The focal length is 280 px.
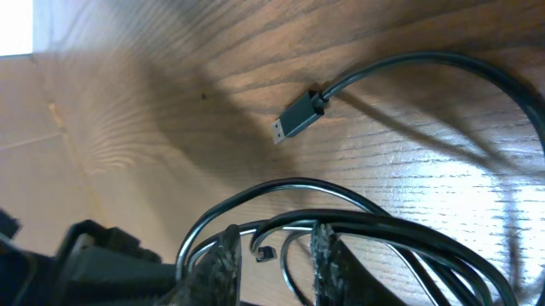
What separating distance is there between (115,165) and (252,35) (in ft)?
1.412

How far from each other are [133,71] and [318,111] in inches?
9.55

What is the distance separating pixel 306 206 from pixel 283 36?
10.3 cm

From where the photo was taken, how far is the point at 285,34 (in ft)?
0.475

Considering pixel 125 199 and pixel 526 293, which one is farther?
pixel 125 199

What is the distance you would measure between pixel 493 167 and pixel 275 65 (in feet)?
0.366

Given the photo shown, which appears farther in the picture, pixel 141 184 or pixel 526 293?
pixel 141 184

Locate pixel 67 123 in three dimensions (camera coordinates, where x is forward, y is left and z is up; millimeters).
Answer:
(677, 500, 70)

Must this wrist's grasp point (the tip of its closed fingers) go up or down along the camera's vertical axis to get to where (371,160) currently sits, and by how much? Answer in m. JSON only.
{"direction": "up", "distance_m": 0.031}

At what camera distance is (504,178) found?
10.0 cm

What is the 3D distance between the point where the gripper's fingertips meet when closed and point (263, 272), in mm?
171

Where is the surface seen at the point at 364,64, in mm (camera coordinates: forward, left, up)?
(121, -42, 39)

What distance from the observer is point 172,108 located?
0.261m

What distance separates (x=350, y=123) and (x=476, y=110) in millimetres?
51

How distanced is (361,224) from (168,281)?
0.112 meters

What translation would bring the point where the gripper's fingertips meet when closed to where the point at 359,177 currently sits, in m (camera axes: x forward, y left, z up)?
(0.049, -0.047, 0.022)

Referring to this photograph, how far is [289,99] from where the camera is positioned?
158mm

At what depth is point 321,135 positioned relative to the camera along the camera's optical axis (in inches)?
5.96

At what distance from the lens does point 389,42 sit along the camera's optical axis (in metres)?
0.111

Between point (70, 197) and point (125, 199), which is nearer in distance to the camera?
point (125, 199)

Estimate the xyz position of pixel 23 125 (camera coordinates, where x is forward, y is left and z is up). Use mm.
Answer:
(713, 643, 69)

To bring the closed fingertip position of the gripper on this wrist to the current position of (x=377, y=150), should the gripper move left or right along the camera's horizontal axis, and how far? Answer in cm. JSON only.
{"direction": "right", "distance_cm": 5.1}

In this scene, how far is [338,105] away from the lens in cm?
13.8

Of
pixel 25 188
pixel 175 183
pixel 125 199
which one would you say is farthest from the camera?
pixel 25 188

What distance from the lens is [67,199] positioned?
0.758 meters

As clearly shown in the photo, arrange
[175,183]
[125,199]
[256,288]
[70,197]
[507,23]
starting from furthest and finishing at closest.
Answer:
[70,197] → [125,199] → [175,183] → [256,288] → [507,23]

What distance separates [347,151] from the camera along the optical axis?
0.471 feet
